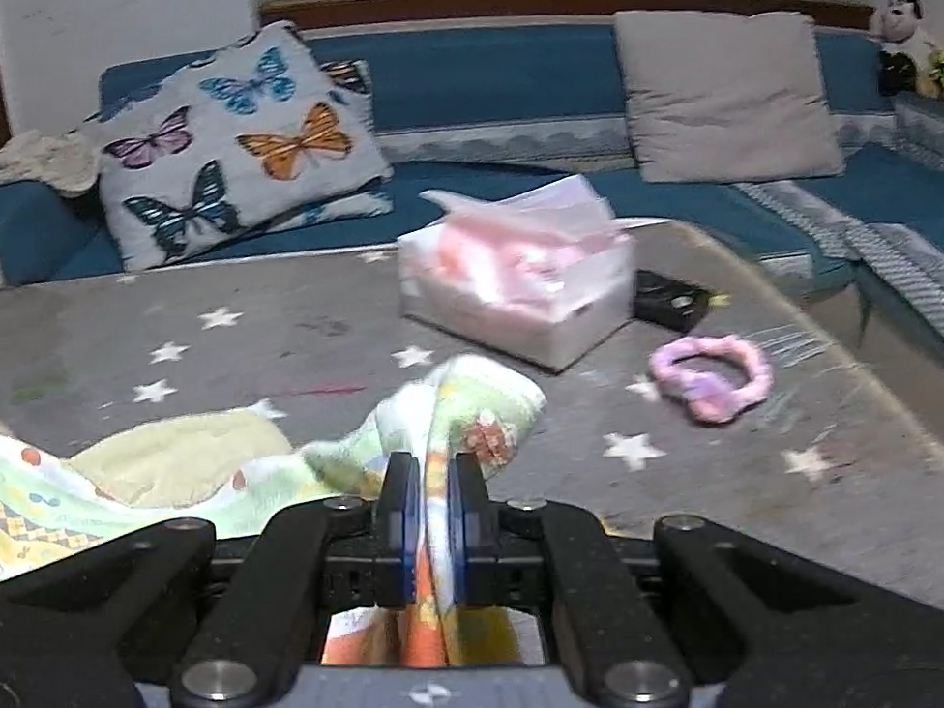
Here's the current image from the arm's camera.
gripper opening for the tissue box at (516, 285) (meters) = 0.095
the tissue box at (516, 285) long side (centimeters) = 14.4
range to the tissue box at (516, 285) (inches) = 15.3
